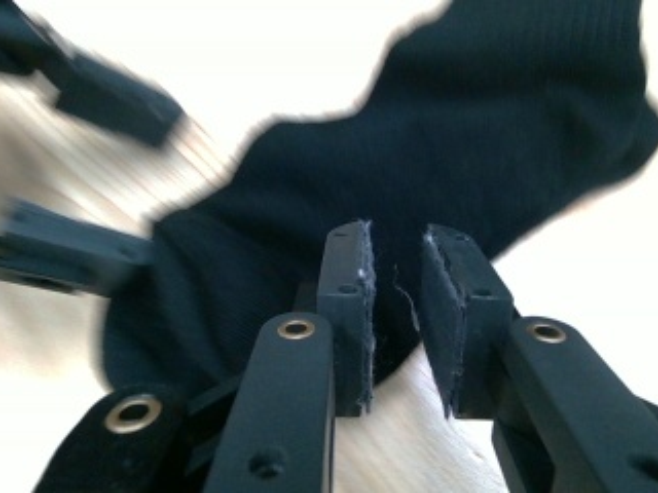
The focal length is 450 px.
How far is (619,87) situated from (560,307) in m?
0.079

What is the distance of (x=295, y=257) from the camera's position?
5.16 inches

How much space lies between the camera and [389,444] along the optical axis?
10.9cm

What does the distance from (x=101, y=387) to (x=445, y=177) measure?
0.362 feet

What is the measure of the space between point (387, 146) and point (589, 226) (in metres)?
0.068

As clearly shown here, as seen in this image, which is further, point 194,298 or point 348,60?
point 348,60

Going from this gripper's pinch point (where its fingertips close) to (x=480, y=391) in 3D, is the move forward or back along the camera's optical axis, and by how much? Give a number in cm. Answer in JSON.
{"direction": "back", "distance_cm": 3.6}

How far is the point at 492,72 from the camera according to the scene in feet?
0.497

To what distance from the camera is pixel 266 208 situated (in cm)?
13.6

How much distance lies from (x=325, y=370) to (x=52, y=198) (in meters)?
0.137

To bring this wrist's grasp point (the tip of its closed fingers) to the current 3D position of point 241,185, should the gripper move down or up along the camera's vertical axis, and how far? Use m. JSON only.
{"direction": "up", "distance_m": 0.026}

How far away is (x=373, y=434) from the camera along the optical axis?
111 millimetres

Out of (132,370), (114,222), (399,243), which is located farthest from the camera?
(114,222)

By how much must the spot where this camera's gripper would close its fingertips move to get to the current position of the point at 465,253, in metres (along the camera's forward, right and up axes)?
(-0.025, 0.010, 0.005)

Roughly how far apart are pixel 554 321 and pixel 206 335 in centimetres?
7.8

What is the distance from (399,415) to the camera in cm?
11.2

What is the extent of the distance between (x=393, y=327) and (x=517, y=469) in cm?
5.0

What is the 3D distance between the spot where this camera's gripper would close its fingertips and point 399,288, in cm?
0.8

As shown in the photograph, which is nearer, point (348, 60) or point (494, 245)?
point (494, 245)

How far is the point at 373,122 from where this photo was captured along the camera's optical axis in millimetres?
155

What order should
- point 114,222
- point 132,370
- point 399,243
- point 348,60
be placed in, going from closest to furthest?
point 132,370 < point 399,243 < point 114,222 < point 348,60

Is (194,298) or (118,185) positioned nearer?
(194,298)

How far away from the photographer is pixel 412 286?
0.118 metres

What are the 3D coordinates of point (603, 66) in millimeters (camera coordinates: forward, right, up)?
(139, 90, 59)

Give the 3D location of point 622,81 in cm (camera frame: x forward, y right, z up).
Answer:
(14.0, 9.7, 5.5)

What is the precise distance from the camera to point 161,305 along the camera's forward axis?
11.5 cm

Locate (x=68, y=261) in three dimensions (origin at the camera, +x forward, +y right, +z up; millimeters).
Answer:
(114, -63, -4)
